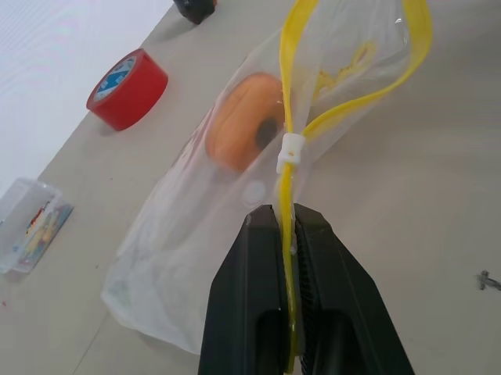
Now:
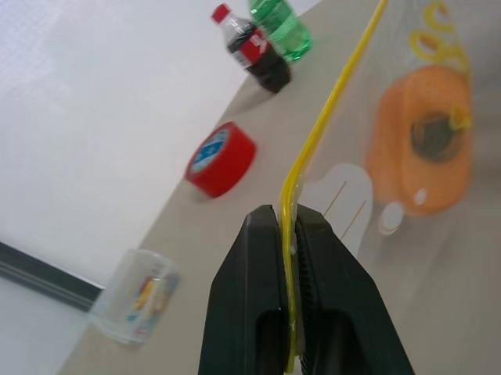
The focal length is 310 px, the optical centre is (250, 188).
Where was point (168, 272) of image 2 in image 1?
[59, 203]
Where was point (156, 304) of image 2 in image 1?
[44, 235]
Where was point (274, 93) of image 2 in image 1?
[196, 24]
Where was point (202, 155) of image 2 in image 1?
[108, 83]
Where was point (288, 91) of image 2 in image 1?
[210, 22]
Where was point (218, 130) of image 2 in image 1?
[127, 57]
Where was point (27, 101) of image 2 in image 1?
out of view
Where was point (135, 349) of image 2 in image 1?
[19, 280]
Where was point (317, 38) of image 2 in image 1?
out of view
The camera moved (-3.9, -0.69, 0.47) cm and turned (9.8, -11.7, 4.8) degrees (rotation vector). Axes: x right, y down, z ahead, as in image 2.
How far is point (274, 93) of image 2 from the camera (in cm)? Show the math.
In image 1: (196, 24)
Lens distortion: small
With the camera's turn undone = (196, 24) rotated by (-9.8, 11.7, -4.8) degrees = (251, 91)
Shift in x = 251 - 274 = -23 px
Pixels from centre = 251 - 250 = 1 px
Depth = (focal length * move right - pixels from centre * move ahead) / shift = (310 * (-3.9) - 1 * 0.47) / (-23) = (-1209 - 0.47) / (-23) = -1209.47 / (-23) = 52.6 cm
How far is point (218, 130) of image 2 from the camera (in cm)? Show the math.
In image 1: (127, 57)
Lens distortion: small
With the camera's turn undone = (127, 57) rotated by (-9.8, 11.7, -4.8) degrees = (193, 128)
Shift in x = 193 - 218 = -25 px
Pixels from centre = 193 - 250 = -57 px
Depth = (focal length * move right - pixels from centre * move ahead) / shift = (310 * (-3.9) - (-57) * 0.47) / (-25) = (-1209 - (-26.79)) / (-25) = -1182.21 / (-25) = 47.3 cm
